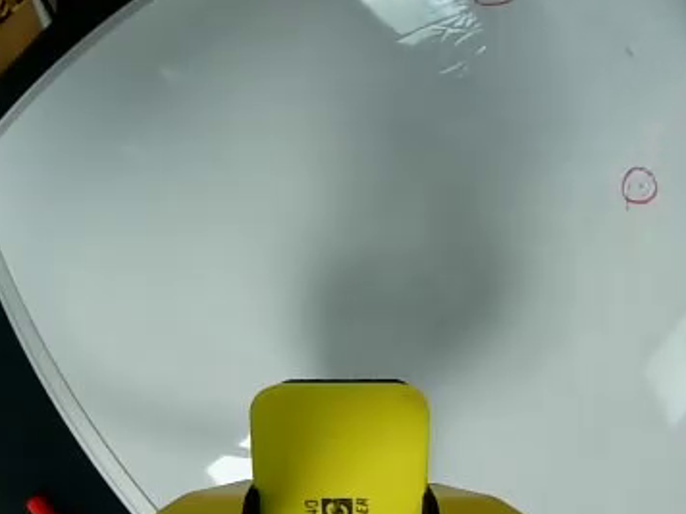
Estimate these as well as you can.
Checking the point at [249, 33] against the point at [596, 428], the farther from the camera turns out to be the point at [249, 33].
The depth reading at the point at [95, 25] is 22.3 centimetres.
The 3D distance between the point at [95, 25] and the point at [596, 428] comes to 42.4 centimetres.
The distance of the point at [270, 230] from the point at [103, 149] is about 11.9 centimetres.
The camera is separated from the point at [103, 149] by 20.6 centimetres.
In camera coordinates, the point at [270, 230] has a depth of 19.9 centimetres.
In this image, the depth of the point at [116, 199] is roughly 20.2 centimetres.
